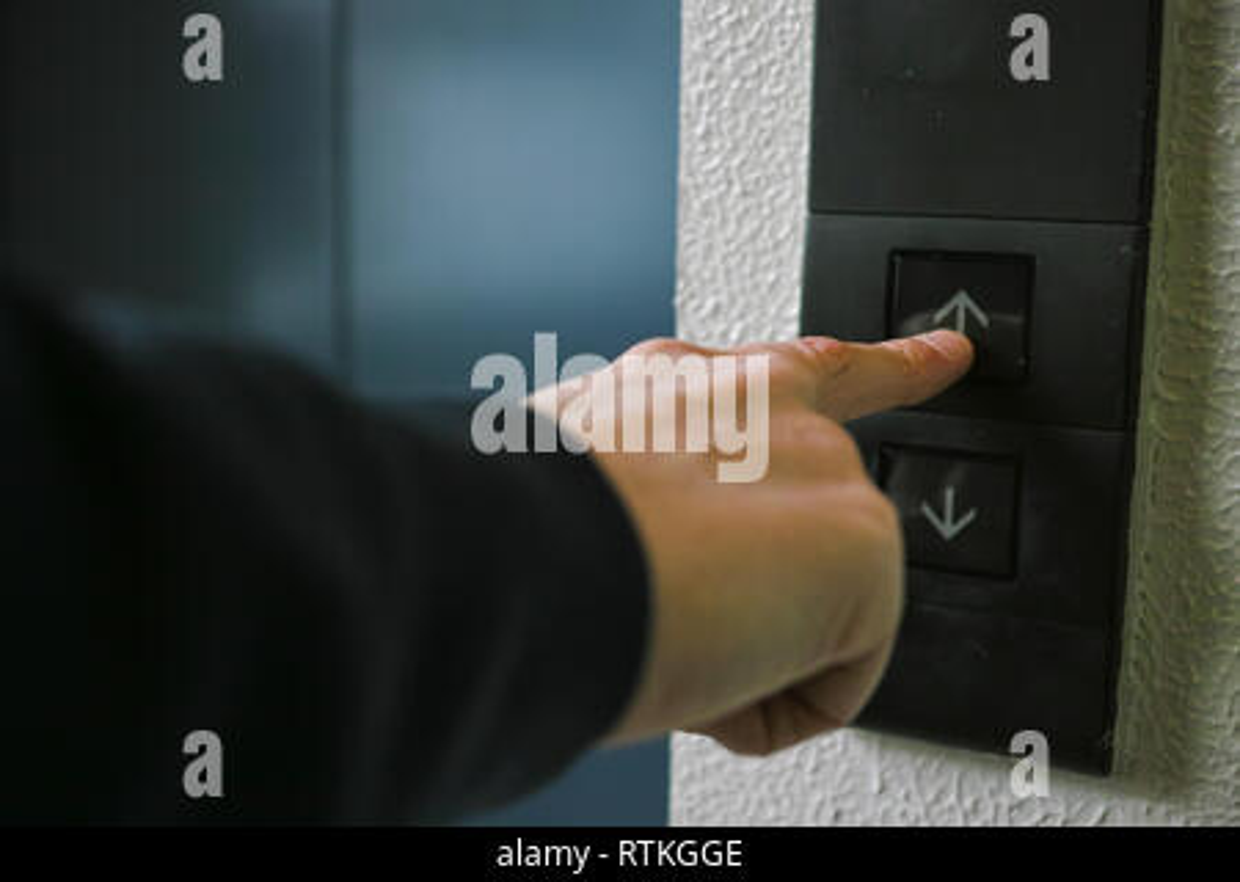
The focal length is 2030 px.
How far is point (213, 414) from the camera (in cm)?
33.1
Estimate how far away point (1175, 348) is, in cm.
51.9
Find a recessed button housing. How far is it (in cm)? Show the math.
Pixel: (965, 304)
Edges: (891, 265), (1026, 337)
Size in pixels = √((1026 − 891)² + (337 − 265)²) = 153 px
True size ≈ 4.0 cm
Distance from the camera = focal length × true size / size in pixels = 2030 × 4.0 / 153 = 53.1 cm
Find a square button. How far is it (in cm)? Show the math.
Pixel: (954, 508)
Edges: (883, 447), (1015, 560)
Size in pixels = √((1015 − 883)² + (560 − 447)²) = 174 px
True size ≈ 4.6 cm
Distance from the camera = focal length × true size / size in pixels = 2030 × 4.6 / 174 = 53.7 cm
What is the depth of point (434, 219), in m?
0.69
